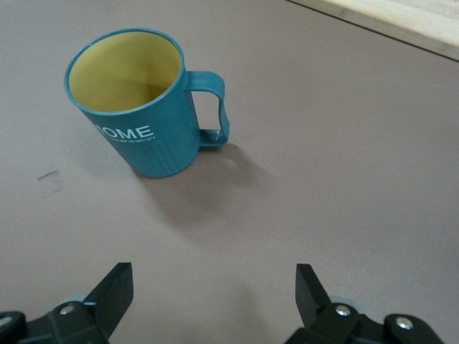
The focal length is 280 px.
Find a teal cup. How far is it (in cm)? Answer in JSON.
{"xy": [128, 80], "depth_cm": 24.1}
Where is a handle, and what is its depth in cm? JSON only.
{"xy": [199, 82], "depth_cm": 19.5}
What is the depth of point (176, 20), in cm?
36.1
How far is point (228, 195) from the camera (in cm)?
24.6
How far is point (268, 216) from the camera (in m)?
0.235
